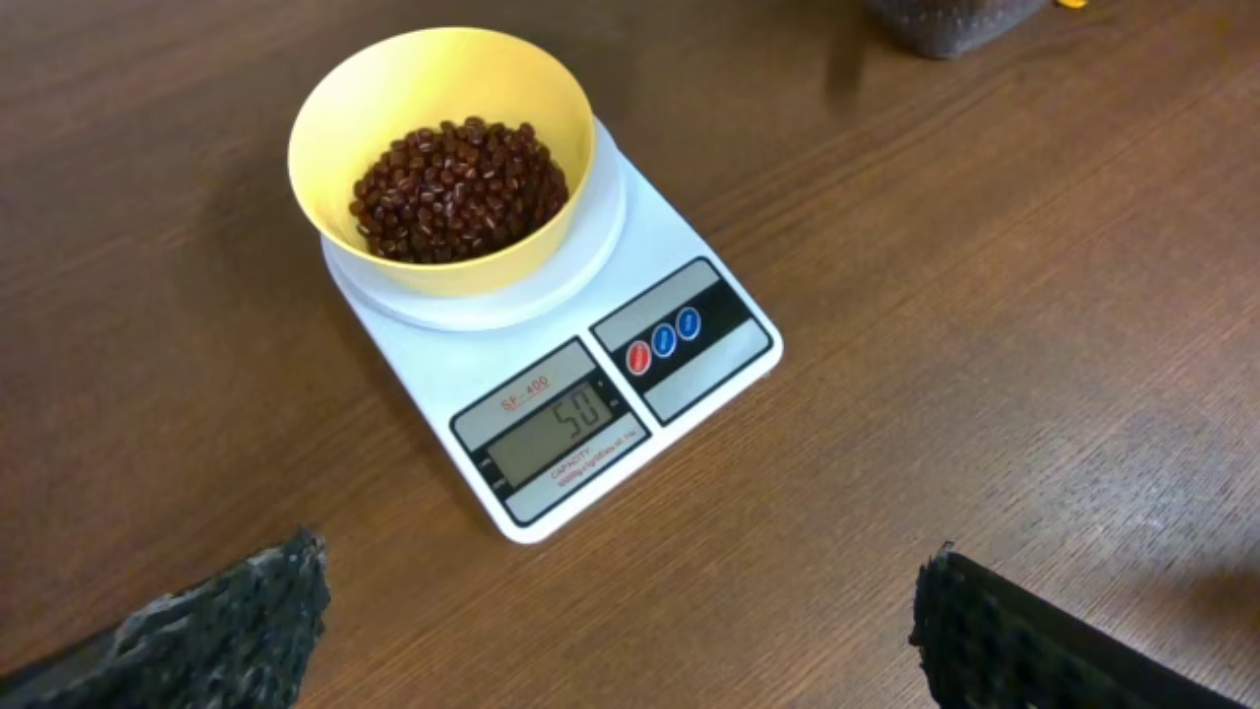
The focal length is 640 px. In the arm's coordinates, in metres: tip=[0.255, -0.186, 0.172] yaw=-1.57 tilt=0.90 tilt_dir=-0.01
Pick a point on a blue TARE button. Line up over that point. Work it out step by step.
Blue TARE button: pixel (690, 316)
Going straight down, the gripper lands at: (618, 632)
Offset right in the image ≈ 0.031 m
Offset up in the image ≈ 0.135 m
Image right, in the arm's axes = (cos(yaw), sin(yaw)) = (cos(-1.57), sin(-1.57)) = (0.001, -1.000)
Image up, in the arm's axes = (-sin(yaw), cos(yaw)) = (1.000, 0.001)
Move = offset right · image right + offset up · image up = 0.031 · (0.001, -1.000) + 0.135 · (1.000, 0.001) = (0.135, -0.031) m
Target = tip + move = (0.255, -0.186) + (0.135, -0.031) = (0.390, -0.217) m
Distance to move = √(0.135² + (-0.031)²) = 0.139 m
Lined up already (within 0.02 m)? 0.139 ≥ 0.02, so no
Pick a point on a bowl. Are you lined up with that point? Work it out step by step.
Bowl: pixel (440, 75)
Going straight down, the gripper lands at: (618, 632)
Offset right in the image ≈ -0.084 m
Offset up in the image ≈ 0.225 m
Image right, in the arm's axes = (cos(yaw), sin(yaw)) = (cos(-1.57), sin(-1.57)) = (0.001, -1.000)
Image up, in the arm's axes = (-sin(yaw), cos(yaw)) = (1.000, 0.001)
Move = offset right · image right + offset up · image up = -0.084 · (0.001, -1.000) + 0.225 · (1.000, 0.001) = (0.225, 0.084) m
Target = tip + move = (0.255, -0.186) + (0.225, 0.084) = (0.480, -0.102) m
Distance to move = √(0.225² + 0.084²) = 0.240 m
Lined up (within 0.02 m)? 0.240 ≥ 0.02, so no
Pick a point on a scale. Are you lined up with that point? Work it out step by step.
Scale: pixel (562, 371)
Going straight down, the gripper lands at: (618, 632)
Offset right in the image ≈ -0.027 m
Offset up in the image ≈ 0.105 m
Image right, in the arm's axes = (cos(yaw), sin(yaw)) = (cos(-1.57), sin(-1.57)) = (0.001, -1.000)
Image up, in the arm's axes = (-sin(yaw), cos(yaw)) = (1.000, 0.001)
Move = offset right · image right + offset up · image up = -0.027 · (0.001, -1.000) + 0.105 · (1.000, 0.001) = (0.105, 0.027) m
Target = tip + move = (0.255, -0.186) + (0.105, 0.027) = (0.360, -0.159) m
Distance to move = √(0.105² + 0.027²) = 0.108 m
Lined up (within 0.02 m)? 0.108 ≥ 0.02, so no
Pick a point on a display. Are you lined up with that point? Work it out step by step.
Display: pixel (562, 424)
Going straight down, the gripper lands at: (618, 632)
Offset right in the image ≈ -0.026 m
Offset up in the image ≈ 0.082 m
Image right, in the arm's axes = (cos(yaw), sin(yaw)) = (cos(-1.57), sin(-1.57)) = (0.001, -1.000)
Image up, in the arm's axes = (-sin(yaw), cos(yaw)) = (1.000, 0.001)
Move = offset right · image right + offset up · image up = -0.026 · (0.001, -1.000) + 0.082 · (1.000, 0.001) = (0.082, 0.026) m
Target = tip + move = (0.255, -0.186) + (0.082, 0.026) = (0.337, -0.160) m
Distance to move = √(0.082² + 0.026²) = 0.086 m
Lined up (within 0.02 m)? 0.086 ≥ 0.02, so no
